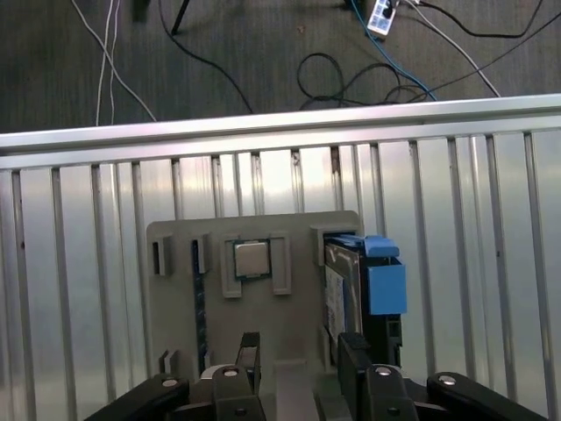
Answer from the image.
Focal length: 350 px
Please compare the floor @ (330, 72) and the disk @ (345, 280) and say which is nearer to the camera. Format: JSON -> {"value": "disk"}
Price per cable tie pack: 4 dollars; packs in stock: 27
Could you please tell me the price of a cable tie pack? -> A cable tie pack costs 4 dollars.
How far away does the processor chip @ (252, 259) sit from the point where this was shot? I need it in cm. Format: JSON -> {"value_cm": 32.8}
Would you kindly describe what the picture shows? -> A robot's black gripper is above a grey fixture holding computer parts on a ridged metal table, with cables on the dark floor beyond.
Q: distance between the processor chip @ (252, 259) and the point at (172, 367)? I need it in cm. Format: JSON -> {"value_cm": 12.3}
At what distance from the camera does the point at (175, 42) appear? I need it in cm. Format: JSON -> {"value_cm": 119.8}
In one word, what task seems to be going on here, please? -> Assembly
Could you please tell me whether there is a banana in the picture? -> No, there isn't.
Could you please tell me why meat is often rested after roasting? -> Resting helps the meat keep more of its juices when it is sliced.
